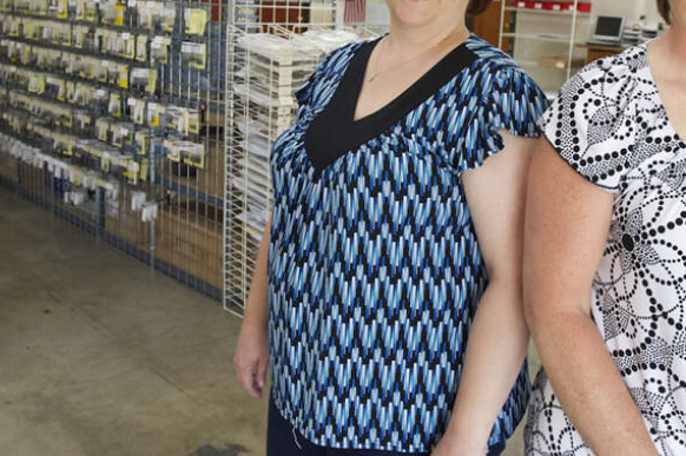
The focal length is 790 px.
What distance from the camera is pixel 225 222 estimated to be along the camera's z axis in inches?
147

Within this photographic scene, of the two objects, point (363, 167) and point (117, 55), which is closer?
point (363, 167)

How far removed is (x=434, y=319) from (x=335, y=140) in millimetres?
322

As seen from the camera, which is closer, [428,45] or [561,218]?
[561,218]

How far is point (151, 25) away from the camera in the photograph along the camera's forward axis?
3.86 meters

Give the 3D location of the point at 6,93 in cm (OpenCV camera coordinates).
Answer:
(-229, -92, 532)

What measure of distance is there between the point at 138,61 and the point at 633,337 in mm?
3462

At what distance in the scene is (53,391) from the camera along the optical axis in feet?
10.3

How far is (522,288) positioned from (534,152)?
201 millimetres

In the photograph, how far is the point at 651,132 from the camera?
1019mm

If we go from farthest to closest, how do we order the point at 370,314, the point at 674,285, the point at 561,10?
1. the point at 561,10
2. the point at 370,314
3. the point at 674,285

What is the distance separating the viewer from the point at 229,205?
3700 mm

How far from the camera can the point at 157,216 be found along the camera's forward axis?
4249mm

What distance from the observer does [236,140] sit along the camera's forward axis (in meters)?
3.59

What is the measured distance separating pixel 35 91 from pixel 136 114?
4.11 ft

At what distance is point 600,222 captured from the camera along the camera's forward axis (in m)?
1.05

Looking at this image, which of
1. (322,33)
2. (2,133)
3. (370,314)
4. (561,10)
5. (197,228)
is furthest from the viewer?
(561,10)

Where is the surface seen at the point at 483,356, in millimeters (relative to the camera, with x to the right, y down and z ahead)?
(209, 187, 1191)

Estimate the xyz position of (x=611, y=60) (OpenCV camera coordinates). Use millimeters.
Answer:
(371, -233, 1069)

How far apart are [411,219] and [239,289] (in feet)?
9.01

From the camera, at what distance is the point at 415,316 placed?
1.23 m

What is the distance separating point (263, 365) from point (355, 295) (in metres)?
0.47

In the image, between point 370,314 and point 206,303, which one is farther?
point 206,303
